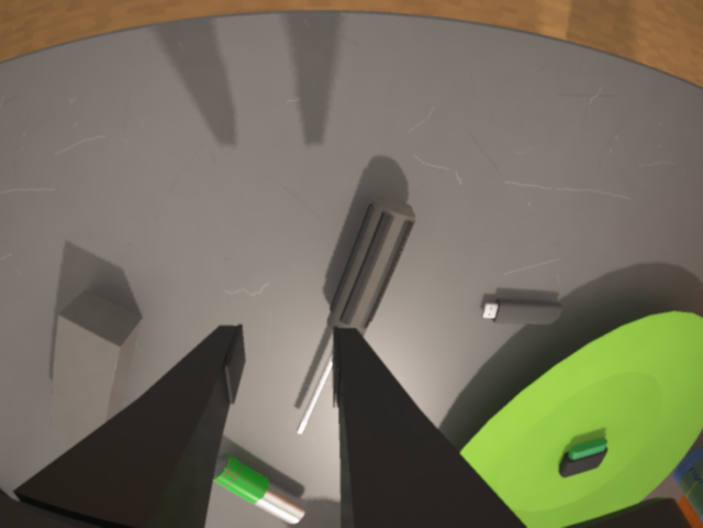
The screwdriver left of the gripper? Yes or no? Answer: no
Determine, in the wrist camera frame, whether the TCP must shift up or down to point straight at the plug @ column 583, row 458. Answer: down
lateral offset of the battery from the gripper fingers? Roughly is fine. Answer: 3 cm left
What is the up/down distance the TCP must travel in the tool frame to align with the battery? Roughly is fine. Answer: 15 cm down
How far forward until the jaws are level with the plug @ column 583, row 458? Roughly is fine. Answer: around 5 cm
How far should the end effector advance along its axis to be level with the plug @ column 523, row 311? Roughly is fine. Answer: around 6 cm
